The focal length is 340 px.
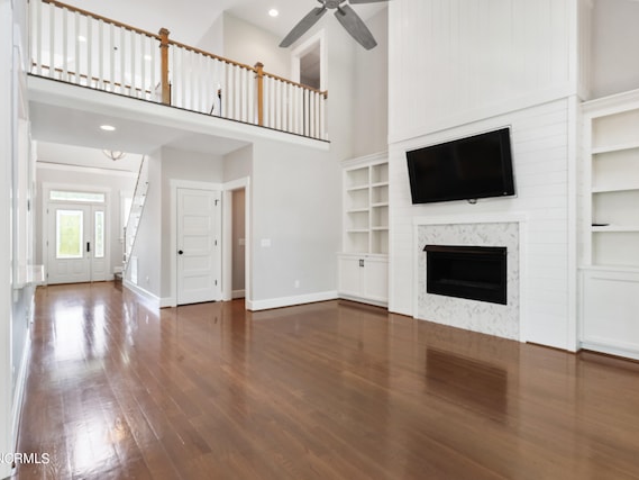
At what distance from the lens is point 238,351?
11.8ft

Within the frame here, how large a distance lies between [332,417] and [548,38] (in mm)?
4451

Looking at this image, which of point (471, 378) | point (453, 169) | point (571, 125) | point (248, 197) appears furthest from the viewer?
point (248, 197)

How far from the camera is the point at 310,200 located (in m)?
6.18

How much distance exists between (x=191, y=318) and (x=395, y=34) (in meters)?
5.39

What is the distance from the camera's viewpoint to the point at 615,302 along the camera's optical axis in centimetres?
348

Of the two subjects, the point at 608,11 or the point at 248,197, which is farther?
the point at 248,197

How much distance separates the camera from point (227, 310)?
558cm

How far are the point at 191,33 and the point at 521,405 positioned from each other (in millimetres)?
8574

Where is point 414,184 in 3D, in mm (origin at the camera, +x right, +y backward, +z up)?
(1387, -4984, 804)

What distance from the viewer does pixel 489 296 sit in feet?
14.2

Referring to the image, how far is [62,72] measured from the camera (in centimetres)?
400

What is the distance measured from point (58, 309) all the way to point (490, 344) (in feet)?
21.4

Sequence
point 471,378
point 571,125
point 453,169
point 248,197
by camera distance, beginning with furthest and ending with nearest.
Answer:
point 248,197
point 453,169
point 571,125
point 471,378

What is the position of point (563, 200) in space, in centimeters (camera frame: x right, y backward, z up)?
(261, -372, 42)

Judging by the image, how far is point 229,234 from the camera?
6413 mm

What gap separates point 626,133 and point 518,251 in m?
1.57

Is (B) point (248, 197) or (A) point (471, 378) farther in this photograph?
(B) point (248, 197)

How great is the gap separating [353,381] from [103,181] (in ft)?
30.6

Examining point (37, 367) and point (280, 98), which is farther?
point (280, 98)

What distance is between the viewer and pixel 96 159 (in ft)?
29.7

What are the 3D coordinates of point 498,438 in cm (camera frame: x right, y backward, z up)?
(107, -207, -120)

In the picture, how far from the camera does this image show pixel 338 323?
189 inches
